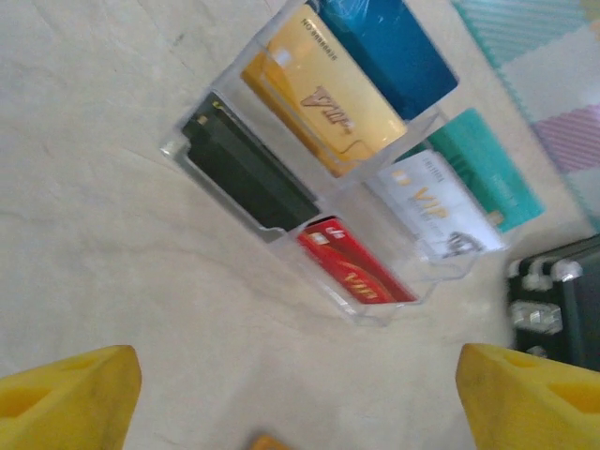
In the left-right direction, the credit cards at column 319, row 89 are displaced from the claw by 0.013 m right.
Viewed through the wrist-mounted camera, the credit cards at column 319, row 89 are displaced vertically from the gripper's boresight by 0.051 m up.
